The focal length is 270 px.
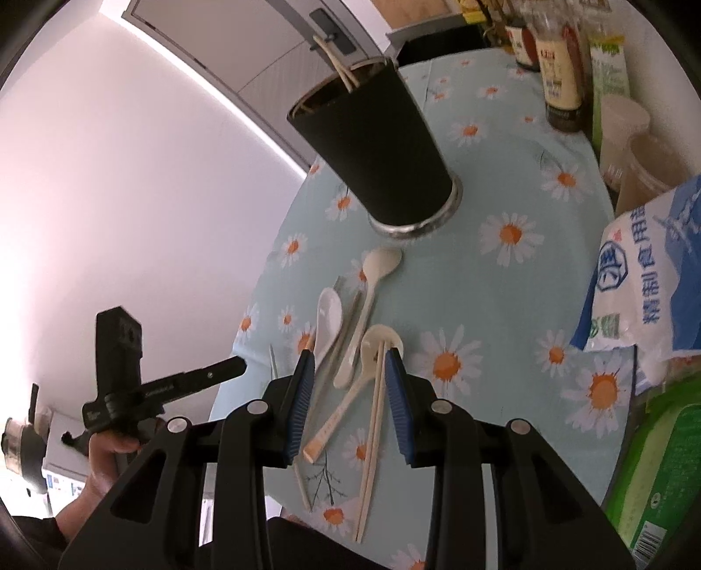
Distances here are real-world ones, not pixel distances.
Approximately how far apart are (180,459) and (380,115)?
8.86 inches

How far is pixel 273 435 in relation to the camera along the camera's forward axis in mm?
70

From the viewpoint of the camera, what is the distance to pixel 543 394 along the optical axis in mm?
147

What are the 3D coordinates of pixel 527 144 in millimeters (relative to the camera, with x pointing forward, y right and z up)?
(235, 216, 177)

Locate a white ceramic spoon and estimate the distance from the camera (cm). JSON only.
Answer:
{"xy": [330, 314], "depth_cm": 27.2}

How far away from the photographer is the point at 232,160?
1.39 meters

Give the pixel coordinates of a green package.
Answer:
[657, 482]

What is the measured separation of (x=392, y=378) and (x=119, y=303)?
1.47 meters

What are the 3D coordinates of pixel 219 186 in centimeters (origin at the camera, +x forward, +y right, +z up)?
(136.4, -75.2, 61.0)

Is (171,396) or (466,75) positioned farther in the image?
(466,75)

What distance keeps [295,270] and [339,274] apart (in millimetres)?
81

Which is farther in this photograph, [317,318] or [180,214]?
[180,214]

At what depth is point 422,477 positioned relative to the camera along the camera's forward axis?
169 millimetres

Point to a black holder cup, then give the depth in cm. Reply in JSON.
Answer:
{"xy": [373, 145], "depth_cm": 19.1}

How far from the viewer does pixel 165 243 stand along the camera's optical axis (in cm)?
116.5

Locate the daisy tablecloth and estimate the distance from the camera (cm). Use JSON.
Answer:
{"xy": [495, 298], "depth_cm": 20.0}

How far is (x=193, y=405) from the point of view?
49.50 inches

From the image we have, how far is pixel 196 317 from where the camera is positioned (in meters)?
1.35

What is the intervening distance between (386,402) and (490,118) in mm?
386

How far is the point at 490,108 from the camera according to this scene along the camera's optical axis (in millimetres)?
291

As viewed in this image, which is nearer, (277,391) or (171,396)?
(277,391)

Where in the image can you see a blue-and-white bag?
(649, 281)
